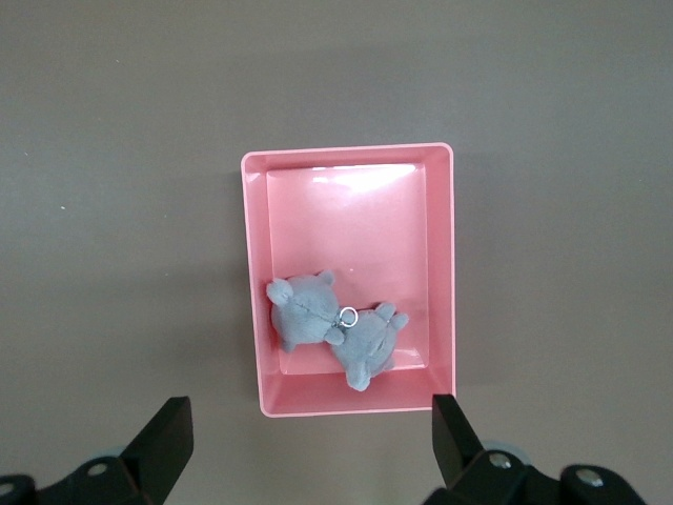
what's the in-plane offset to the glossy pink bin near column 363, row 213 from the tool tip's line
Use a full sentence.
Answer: The alignment correction needed for the glossy pink bin in the gripper frame is 4.8 cm to the right and 6.9 cm up.
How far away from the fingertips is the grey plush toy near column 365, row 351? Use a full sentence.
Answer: The distance from the fingertips to the grey plush toy near column 365, row 351 is 36.5 cm.
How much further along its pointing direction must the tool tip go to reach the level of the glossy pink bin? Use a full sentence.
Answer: The fingertips would draw even with the glossy pink bin after a forward move of 41.2 cm.
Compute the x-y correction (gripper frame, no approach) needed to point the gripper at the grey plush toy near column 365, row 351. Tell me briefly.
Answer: Go 4.8 cm to the right and 10.6 cm down.
